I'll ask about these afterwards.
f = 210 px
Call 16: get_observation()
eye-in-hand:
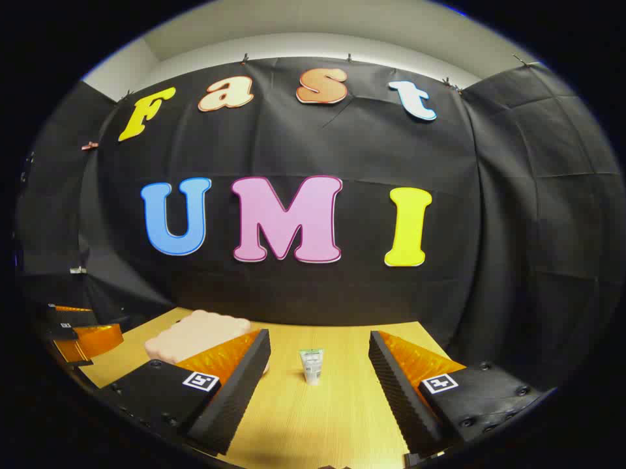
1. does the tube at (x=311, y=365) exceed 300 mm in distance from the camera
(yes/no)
yes
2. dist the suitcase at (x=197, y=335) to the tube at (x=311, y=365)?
295 mm
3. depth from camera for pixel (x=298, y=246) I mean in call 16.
666 mm
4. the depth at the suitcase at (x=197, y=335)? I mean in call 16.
412 mm
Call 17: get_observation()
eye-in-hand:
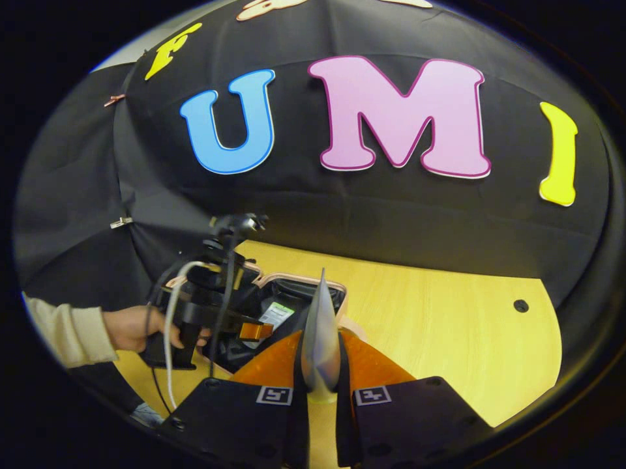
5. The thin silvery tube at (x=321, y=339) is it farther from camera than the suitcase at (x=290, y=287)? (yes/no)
no
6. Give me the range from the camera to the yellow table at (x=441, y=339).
325 mm
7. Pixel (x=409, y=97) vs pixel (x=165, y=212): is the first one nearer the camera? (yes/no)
yes
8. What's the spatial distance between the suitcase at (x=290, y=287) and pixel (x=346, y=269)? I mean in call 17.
196 mm
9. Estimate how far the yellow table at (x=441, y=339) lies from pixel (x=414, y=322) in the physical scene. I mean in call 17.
80 mm
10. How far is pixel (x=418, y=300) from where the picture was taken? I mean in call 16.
699 mm
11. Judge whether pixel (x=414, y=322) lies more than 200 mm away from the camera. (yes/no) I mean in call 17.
yes
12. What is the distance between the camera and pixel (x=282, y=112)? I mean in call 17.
399 mm
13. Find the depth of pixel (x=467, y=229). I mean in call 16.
666 mm
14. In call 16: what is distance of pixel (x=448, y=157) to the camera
646 mm
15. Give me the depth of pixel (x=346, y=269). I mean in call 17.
609 mm
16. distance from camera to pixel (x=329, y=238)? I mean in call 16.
660 mm
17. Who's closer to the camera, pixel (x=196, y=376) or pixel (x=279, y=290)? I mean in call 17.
pixel (x=196, y=376)
